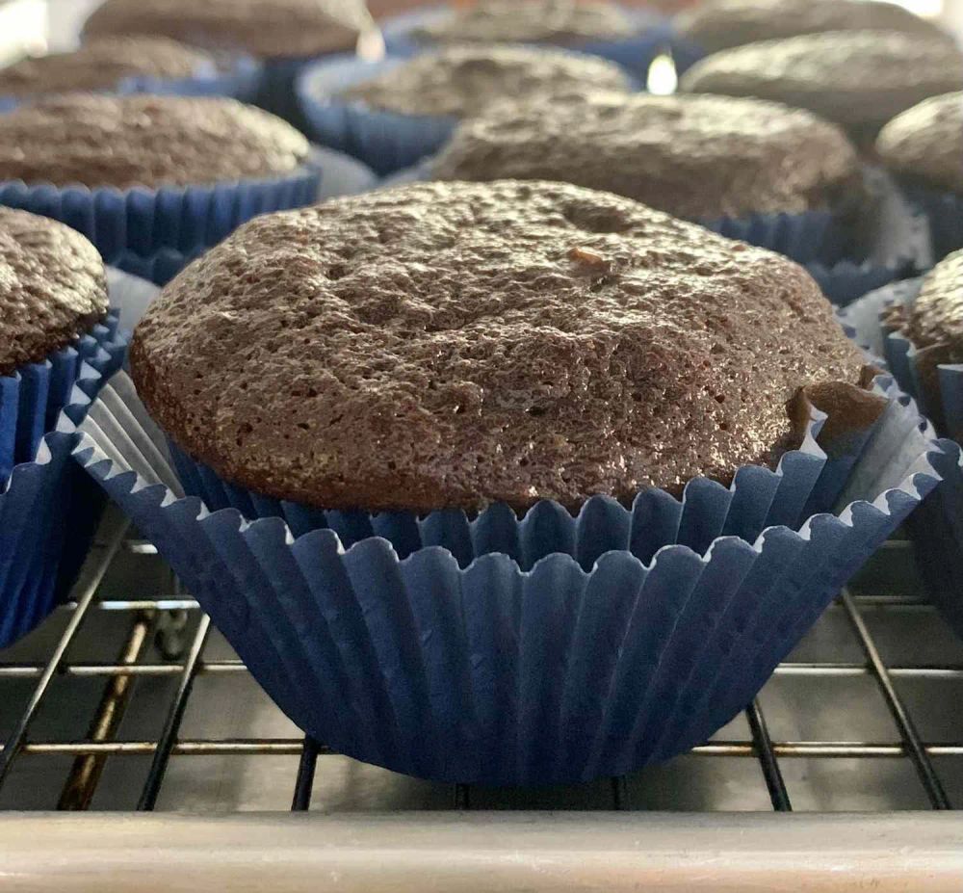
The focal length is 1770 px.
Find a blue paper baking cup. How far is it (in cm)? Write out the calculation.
Pixel: (520, 601)
Edges: (202, 601), (838, 590)
Span in the image = sqrt((838 - 202)^2 + (601 - 590)^2) = 636 px
True span ≈ 5.6 cm
Depth = focal length * true span / span in the image = 1770 * 5.6 / 636 = 15.6 cm
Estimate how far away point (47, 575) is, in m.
0.180
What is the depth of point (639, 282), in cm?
16.9
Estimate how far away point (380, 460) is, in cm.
15.3
